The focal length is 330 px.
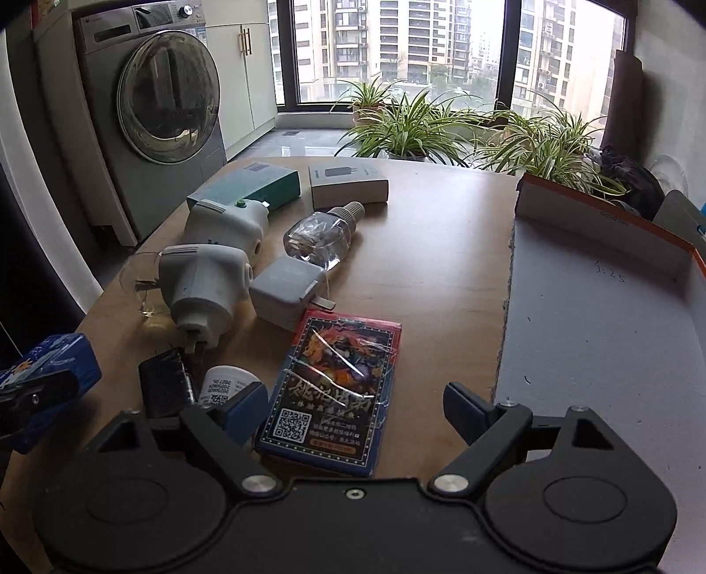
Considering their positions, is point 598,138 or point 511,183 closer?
point 511,183

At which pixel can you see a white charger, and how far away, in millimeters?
[286,295], 193 millimeters

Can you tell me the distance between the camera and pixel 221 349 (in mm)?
200

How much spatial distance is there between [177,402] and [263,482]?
12.3 cm

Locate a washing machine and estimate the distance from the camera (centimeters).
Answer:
[158, 106], 76.0 centimeters

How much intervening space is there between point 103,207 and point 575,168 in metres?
1.627

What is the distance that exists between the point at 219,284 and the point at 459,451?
0.535 ft

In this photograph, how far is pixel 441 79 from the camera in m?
1.405

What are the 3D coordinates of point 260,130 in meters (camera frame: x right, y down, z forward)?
(-0.510, -0.965, 1.526)

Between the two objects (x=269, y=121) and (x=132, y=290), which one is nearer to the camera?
(x=132, y=290)

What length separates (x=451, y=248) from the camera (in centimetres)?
26.4

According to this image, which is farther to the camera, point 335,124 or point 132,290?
point 335,124

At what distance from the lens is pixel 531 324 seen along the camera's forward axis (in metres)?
0.203

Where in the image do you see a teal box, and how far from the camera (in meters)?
(255,184), 0.294 meters

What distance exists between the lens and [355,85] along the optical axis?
132.3cm

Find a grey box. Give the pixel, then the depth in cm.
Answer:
(349, 182), 29.8 cm

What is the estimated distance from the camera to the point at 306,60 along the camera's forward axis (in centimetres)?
145.4

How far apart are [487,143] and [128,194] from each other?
54.75 inches

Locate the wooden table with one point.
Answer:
[441, 247]

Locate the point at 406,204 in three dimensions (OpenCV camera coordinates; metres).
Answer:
(0.050, -0.106, 0.315)

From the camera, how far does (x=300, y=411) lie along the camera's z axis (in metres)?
0.152

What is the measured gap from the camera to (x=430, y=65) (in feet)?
4.447

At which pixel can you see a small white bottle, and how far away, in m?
(227,386), 0.147 m
